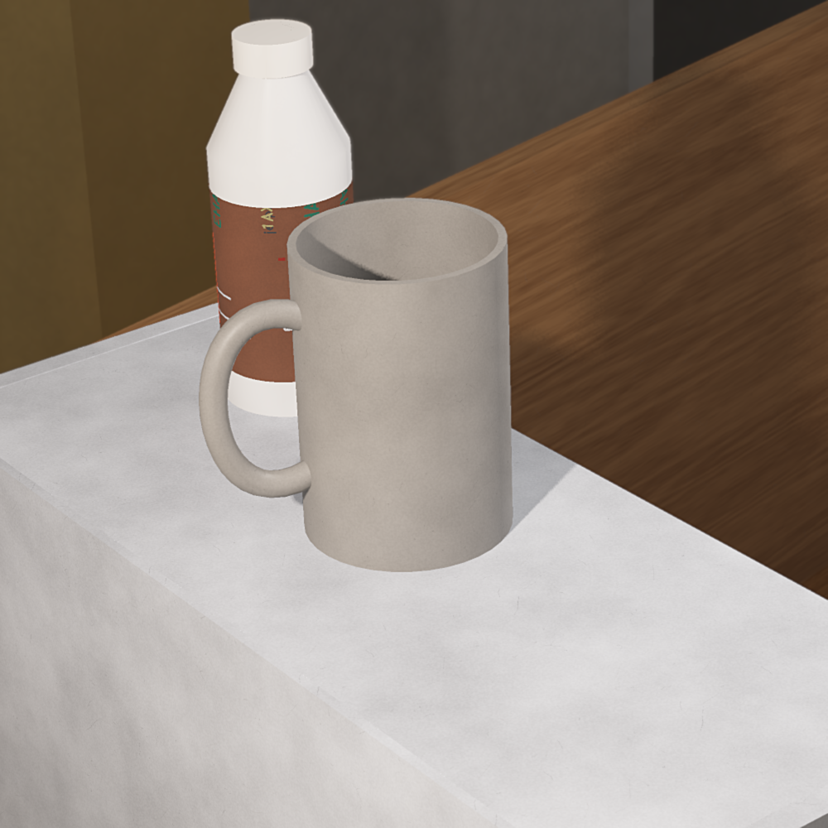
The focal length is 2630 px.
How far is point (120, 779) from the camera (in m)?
0.998
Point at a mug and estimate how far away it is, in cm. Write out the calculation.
Location: (387, 384)
Opposite edges: (350, 204), (358, 566)
Apparent span = sqrt((358 - 350)^2 + (566 - 204)^2) = 362 px
Physical span ≈ 12.8 cm
Depth = focal length * physical span / apparent span = 2630 * 12.8 / 362 = 93.0 cm
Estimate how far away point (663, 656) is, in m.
0.865
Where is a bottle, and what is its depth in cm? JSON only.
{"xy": [270, 193], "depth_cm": 98.9}
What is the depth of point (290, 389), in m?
1.026
